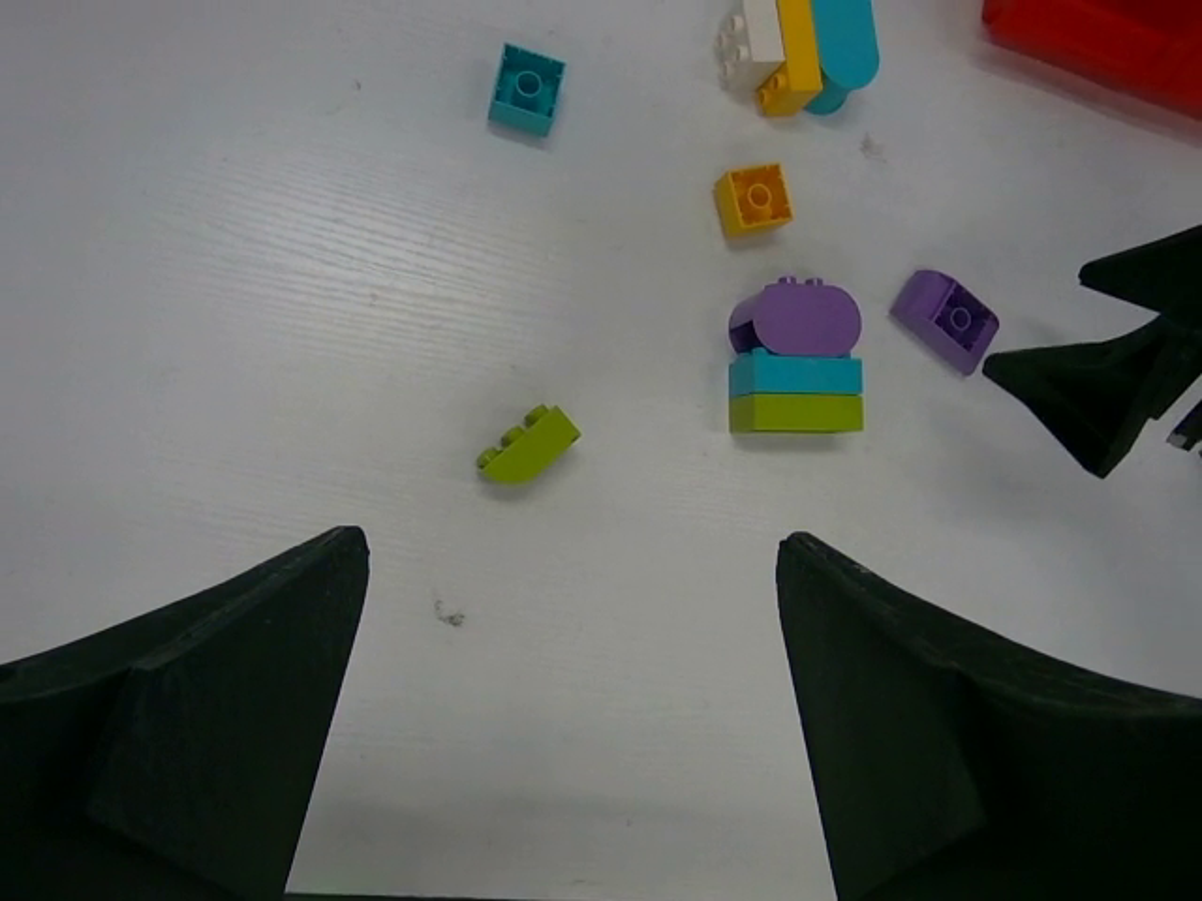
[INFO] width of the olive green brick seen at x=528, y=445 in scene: 25 mm
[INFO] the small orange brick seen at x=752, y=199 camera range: 398 mm
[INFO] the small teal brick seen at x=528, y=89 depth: 367 mm
